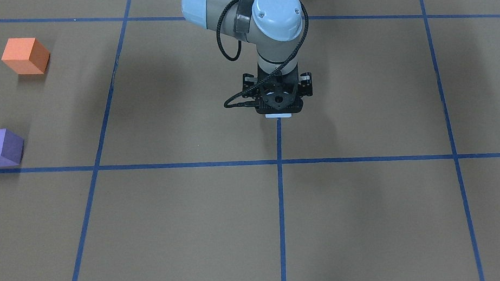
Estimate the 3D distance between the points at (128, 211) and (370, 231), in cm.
50.4
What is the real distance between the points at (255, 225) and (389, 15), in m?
0.64
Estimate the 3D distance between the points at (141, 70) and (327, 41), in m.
0.47
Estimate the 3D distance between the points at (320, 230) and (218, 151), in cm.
28.3
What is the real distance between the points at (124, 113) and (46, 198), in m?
0.23
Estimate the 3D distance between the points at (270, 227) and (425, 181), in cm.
35.4
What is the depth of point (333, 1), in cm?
102.6
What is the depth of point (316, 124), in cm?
87.7
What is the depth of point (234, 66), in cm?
92.6
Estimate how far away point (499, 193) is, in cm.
82.5
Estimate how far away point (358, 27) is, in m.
1.00
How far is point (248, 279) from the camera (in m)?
0.73
